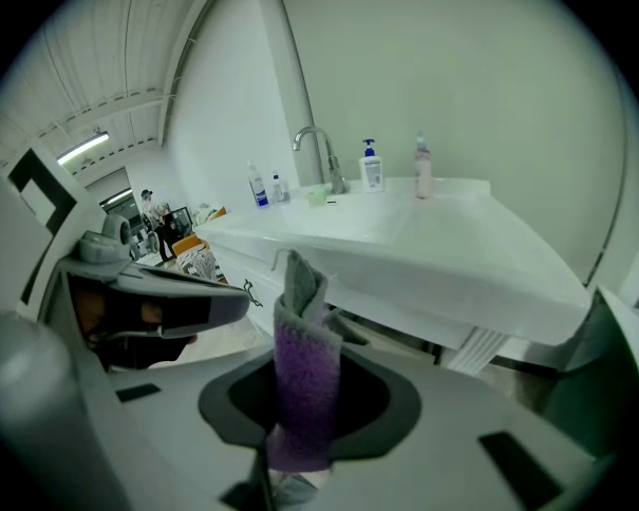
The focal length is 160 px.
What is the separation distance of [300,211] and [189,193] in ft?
9.01

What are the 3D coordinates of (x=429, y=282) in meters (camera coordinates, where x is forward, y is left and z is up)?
(0.115, -0.090, -0.021)

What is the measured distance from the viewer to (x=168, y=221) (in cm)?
262.6

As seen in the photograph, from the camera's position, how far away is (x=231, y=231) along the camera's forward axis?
1.107 feet

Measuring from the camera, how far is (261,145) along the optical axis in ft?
2.61

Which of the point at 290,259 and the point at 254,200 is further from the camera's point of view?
the point at 254,200

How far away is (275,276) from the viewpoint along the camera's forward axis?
367mm

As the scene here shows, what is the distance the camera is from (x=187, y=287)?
3.20 inches

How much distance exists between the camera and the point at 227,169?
1.12 m

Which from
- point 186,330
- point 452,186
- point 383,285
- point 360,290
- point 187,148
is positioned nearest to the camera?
point 186,330

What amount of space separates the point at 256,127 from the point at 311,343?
1104mm

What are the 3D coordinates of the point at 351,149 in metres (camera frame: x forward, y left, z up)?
(0.710, -0.159, 0.529)

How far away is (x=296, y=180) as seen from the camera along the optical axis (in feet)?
2.56

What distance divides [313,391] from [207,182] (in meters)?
2.11

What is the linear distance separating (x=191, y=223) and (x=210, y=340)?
3.06m

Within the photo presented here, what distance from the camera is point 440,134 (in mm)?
460

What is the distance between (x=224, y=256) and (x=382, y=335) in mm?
614

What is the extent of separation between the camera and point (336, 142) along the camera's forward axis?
0.73 meters

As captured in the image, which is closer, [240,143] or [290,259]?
[290,259]

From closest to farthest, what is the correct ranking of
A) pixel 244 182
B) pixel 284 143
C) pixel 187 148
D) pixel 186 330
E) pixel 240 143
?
pixel 186 330 < pixel 284 143 < pixel 240 143 < pixel 244 182 < pixel 187 148

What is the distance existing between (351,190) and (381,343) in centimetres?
52.5

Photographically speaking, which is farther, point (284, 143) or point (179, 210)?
point (179, 210)

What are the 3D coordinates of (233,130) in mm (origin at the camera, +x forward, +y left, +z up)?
(861, 580, 871)
